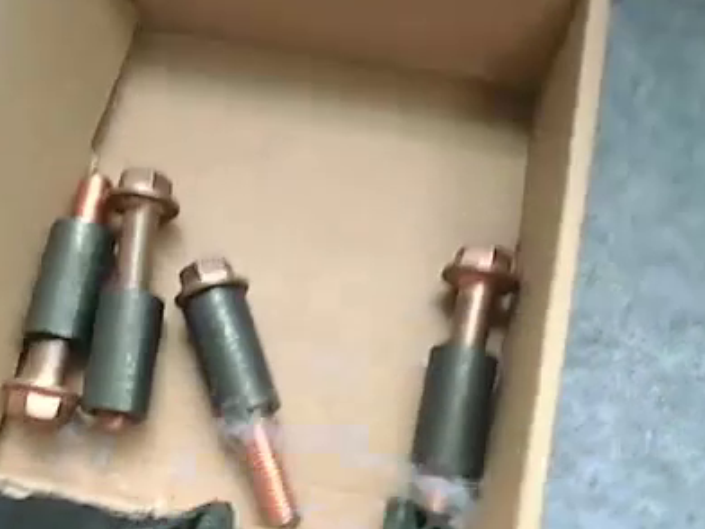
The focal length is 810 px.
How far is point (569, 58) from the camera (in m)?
0.207
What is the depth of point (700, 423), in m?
0.216
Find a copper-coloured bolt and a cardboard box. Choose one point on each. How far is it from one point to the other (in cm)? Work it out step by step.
Copper-coloured bolt: pixel (481, 276), depth ≈ 21.1 cm
Cardboard box: pixel (356, 107), depth ≈ 24.5 cm
Offset in the image plane ≈ 6.3 cm
Depth offset = 24.5 - 21.1 = 3.4 cm
Straight-line distance = √(offset in the image plane² + depth offset²) = √(6.3² + 3.4²) = 7.2 cm
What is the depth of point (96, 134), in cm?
24.4
